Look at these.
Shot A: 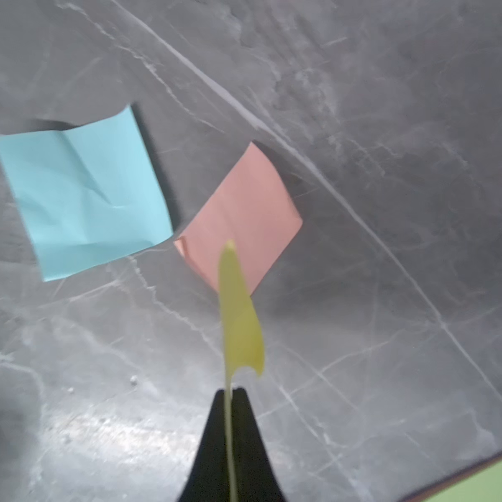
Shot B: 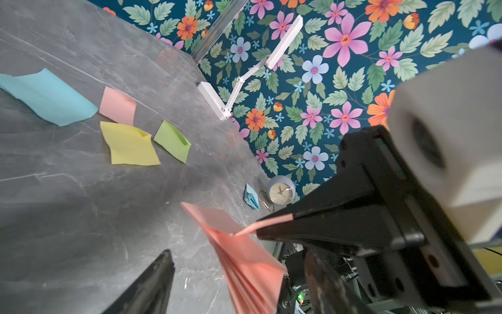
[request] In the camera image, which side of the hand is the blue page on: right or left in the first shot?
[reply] left
